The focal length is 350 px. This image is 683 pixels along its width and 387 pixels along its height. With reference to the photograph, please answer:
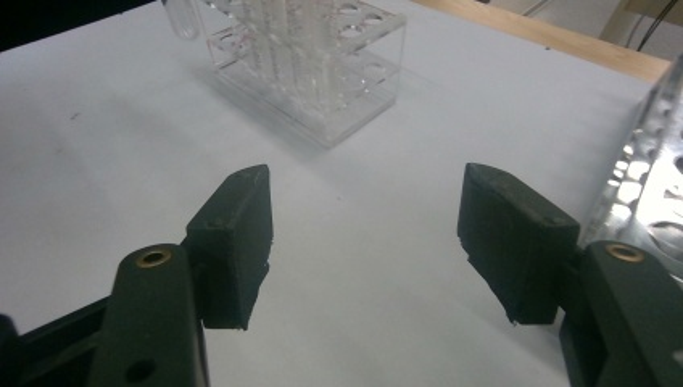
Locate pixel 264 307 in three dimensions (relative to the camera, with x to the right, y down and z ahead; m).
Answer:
(-0.041, 0.061, 0.187)

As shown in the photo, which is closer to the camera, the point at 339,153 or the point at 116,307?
the point at 116,307

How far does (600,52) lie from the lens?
38.5cm

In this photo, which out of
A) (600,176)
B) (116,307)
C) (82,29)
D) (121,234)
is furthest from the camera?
(82,29)

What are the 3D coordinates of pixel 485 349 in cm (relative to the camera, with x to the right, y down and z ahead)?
(7.2, 7.8, 17.4)

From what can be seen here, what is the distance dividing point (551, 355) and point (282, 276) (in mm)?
144

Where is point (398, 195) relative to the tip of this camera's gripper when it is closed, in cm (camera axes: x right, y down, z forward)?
(3.0, -0.5, 12.2)

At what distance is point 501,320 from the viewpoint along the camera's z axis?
183 mm

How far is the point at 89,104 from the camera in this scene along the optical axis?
0.298m

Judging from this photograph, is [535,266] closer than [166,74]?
Yes

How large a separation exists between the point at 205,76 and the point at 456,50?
24.5cm

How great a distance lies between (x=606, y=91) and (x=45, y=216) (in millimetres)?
445

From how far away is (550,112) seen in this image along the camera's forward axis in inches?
11.39

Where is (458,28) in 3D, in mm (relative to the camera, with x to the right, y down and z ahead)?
(127, -179, 379)

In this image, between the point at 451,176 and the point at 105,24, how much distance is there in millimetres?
407

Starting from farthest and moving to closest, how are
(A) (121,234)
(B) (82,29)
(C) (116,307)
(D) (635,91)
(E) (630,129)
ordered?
1. (B) (82,29)
2. (D) (635,91)
3. (E) (630,129)
4. (A) (121,234)
5. (C) (116,307)

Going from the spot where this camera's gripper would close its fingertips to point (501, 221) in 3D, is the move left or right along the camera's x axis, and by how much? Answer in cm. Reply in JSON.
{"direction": "right", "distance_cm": 2.9}

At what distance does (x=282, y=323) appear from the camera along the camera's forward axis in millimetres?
182

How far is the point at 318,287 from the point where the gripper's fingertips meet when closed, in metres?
0.096

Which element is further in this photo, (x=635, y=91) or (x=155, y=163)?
(x=635, y=91)

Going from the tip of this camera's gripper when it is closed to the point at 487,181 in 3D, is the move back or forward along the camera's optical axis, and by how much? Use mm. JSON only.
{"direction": "back", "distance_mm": 22}

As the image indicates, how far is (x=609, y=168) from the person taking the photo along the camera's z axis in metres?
0.249

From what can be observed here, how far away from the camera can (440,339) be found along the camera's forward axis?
17.7 centimetres

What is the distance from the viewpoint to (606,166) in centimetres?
25.0

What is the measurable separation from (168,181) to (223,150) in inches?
1.73

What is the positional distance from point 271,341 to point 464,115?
0.224 meters

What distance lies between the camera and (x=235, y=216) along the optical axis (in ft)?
0.246
